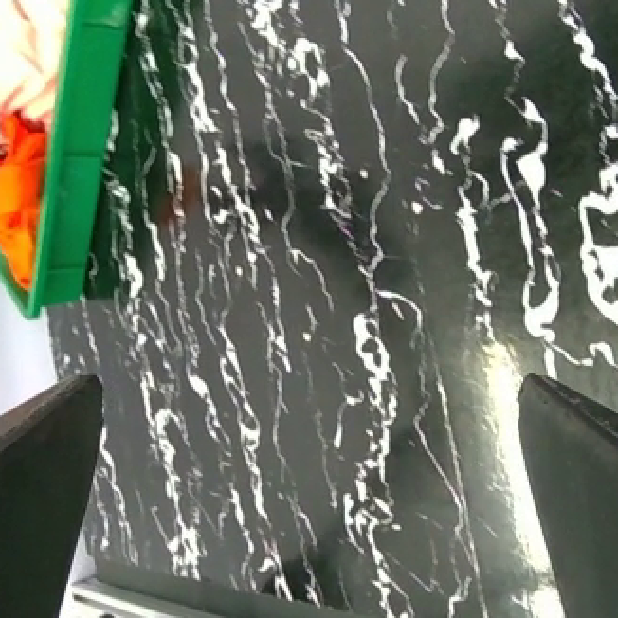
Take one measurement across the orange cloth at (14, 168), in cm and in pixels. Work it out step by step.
Actual size ≈ 14.1 cm
Edge pixels: (4, 255), (21, 116)
Apparent size = √((21 - 4)² + (255 - 116)²) = 140 px
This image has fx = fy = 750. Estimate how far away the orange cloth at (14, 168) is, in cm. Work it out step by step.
Distance = focal length × actual size / apparent size = 750 × 14.1 / 140 = 75.5 cm
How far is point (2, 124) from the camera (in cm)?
74.1
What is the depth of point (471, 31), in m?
0.40
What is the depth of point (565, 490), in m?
0.12
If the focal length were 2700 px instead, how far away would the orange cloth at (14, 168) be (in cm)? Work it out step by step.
Distance = focal length × actual size / apparent size = 2700 × 14.1 / 140 = 271.9 cm
